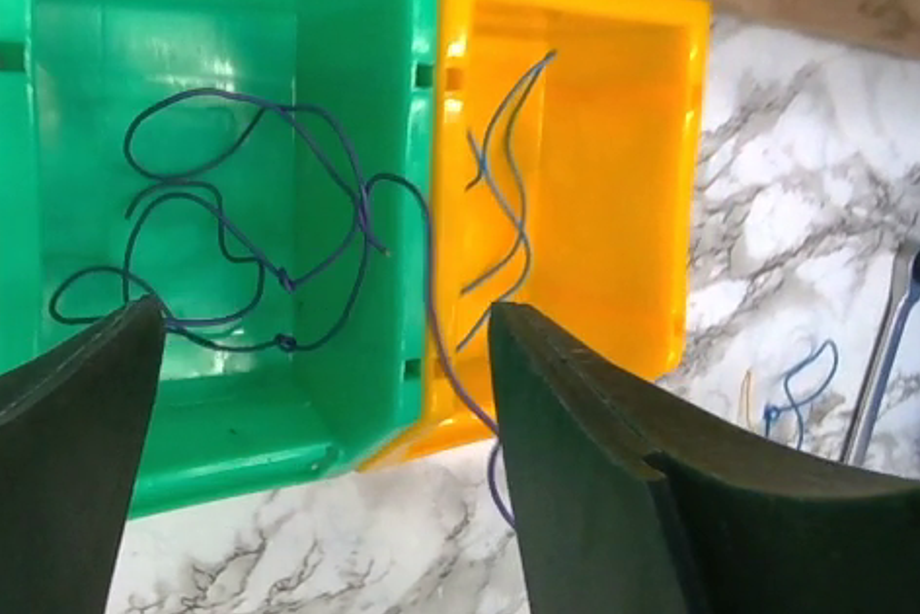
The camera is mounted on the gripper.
Prompt: In the image, to move the yellow bin at pixel (607, 123) to the green plastic bin at pixel (117, 12), is the direction down or up?
[A] up
[B] down
Response: [A] up

Prompt: On which side of the yellow bin at pixel (607, 123) do the gripper's jaws appear in the photo, left or right?
[A] right
[B] left
Response: [B] left

Prompt: With the green plastic bin at pixel (117, 12) held fixed, is a leftward move what the gripper needs to line up with it?
[A] No
[B] Yes
Response: [B] Yes

Prompt: Would a 73 mm advance along the gripper axis leave the fingertips short of the level of the yellow bin at pixel (607, 123)?
[A] No
[B] Yes
Response: [B] Yes

